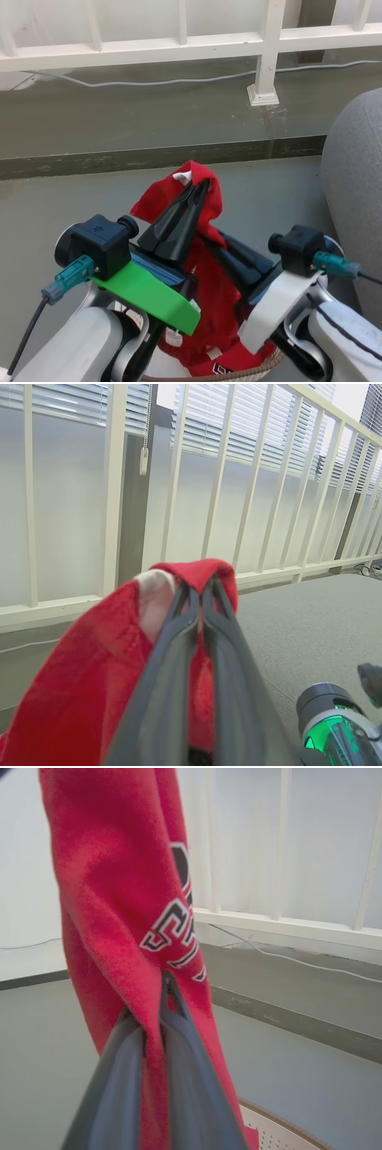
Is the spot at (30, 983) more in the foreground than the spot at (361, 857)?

no

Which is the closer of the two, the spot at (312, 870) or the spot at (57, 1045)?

spot at (57, 1045)

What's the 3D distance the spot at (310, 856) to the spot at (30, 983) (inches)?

44.5

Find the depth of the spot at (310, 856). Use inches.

34.4

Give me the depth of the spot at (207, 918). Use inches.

34.7

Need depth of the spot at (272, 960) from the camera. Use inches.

36.9

